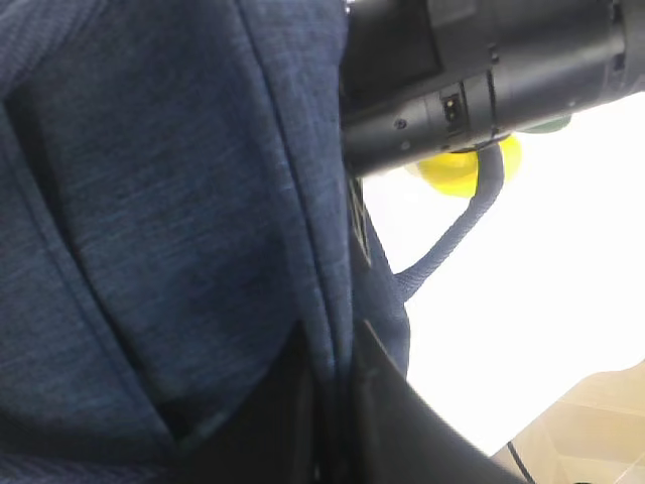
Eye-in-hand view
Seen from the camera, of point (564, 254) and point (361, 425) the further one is point (564, 254).
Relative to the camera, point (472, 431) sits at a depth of 356 mm.
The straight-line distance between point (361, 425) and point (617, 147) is 395 mm.
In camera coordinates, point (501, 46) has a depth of 143 mm.
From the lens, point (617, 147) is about 388 mm away.
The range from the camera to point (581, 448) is 1293 mm.
